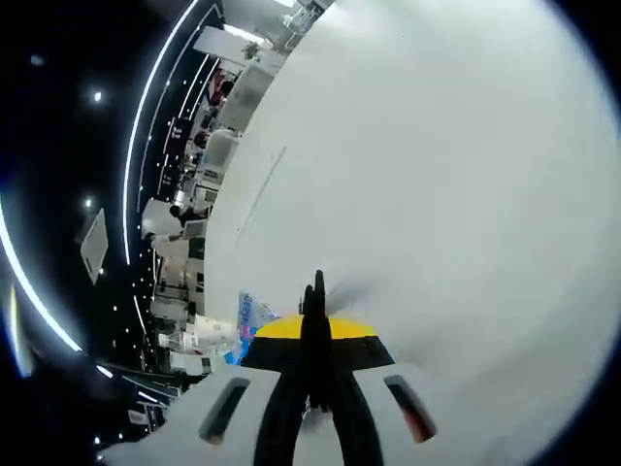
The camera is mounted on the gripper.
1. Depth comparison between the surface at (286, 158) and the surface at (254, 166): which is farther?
The surface at (254, 166).
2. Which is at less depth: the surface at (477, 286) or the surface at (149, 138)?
The surface at (477, 286).
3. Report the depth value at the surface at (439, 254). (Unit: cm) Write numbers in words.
Eleven centimetres.
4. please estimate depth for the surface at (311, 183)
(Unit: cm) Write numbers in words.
Twenty-five centimetres.
